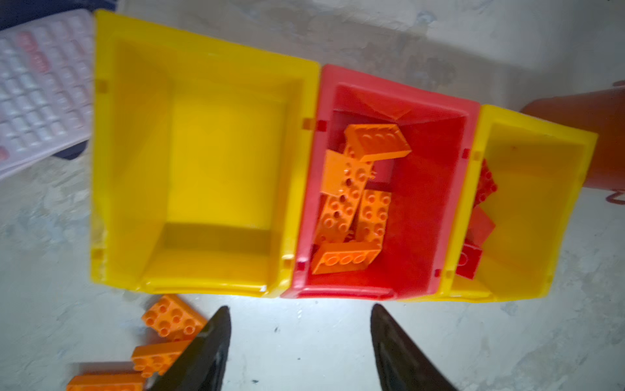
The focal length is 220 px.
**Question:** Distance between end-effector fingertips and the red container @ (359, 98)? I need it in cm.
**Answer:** 13.7 cm

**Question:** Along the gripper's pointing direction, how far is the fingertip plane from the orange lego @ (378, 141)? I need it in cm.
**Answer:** 13.2 cm

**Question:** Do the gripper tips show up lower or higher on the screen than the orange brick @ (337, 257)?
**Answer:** lower

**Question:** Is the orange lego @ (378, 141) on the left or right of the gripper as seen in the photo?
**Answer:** right

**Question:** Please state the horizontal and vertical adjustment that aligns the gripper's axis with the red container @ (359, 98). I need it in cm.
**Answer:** 4.5 cm to the right, 7.1 cm up

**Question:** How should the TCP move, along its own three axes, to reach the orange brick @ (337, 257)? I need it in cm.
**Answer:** 3.5 cm to the right, 5.5 cm down, 9.2 cm forward

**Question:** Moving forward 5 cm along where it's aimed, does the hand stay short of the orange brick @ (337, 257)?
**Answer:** yep

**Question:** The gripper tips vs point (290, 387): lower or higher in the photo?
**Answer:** higher

